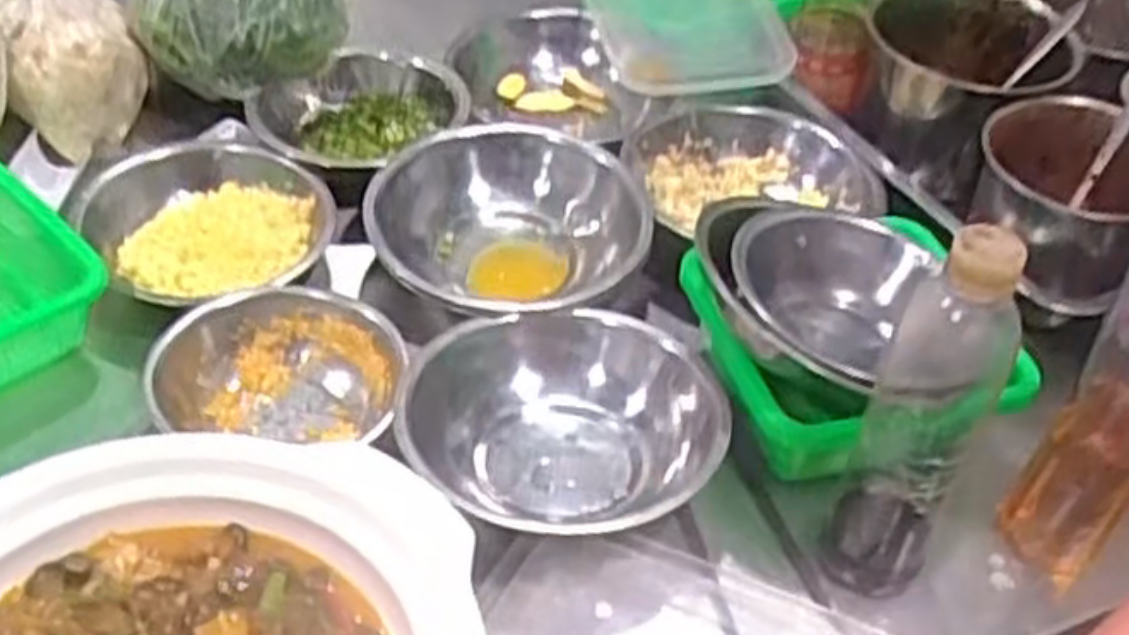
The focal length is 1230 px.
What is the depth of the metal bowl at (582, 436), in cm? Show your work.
Opposite edges: (392, 422), (731, 422)
Physical size ≈ 19.2 cm
Size in the image = 731 - 392 = 339 px
Depth = focal length × physical size / size in the image = 1230 × 19.2 / 339 = 69.7 cm
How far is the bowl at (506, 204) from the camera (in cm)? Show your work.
Opposite edges: (364, 230), (652, 204)
Physical size ≈ 19.4 cm
Size in the image = √((652 - 364)² + (230 - 204)²) = 289 px
Depth = focal length × physical size / size in the image = 1230 × 19.4 / 289 = 82.6 cm
